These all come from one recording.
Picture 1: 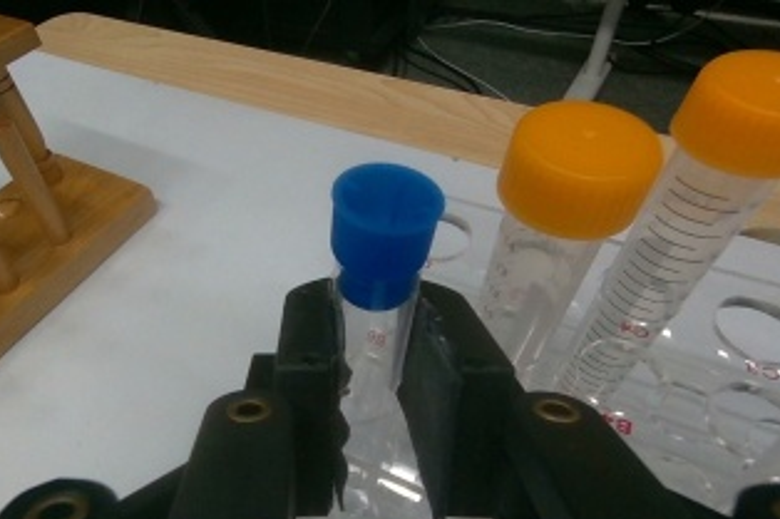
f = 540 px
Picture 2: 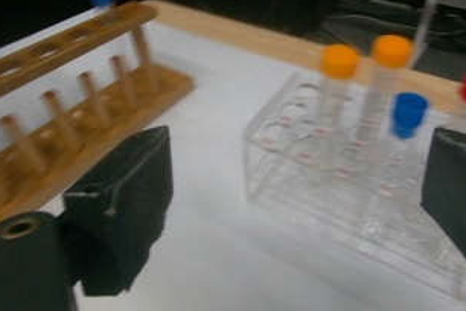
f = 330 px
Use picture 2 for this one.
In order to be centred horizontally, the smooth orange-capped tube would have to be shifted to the left.
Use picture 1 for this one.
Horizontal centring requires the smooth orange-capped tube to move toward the left.
